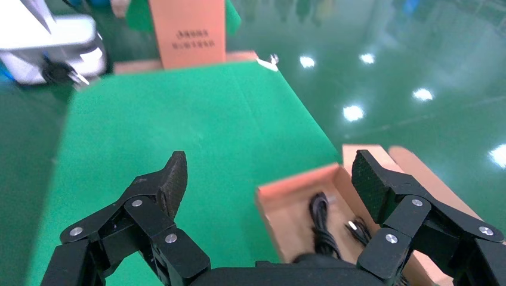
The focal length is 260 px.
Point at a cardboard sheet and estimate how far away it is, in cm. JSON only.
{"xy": [186, 33], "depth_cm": 131.2}
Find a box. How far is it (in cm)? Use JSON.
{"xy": [280, 205], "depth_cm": 49.3}
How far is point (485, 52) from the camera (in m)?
1.89
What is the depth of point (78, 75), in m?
1.62
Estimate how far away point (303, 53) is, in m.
1.88
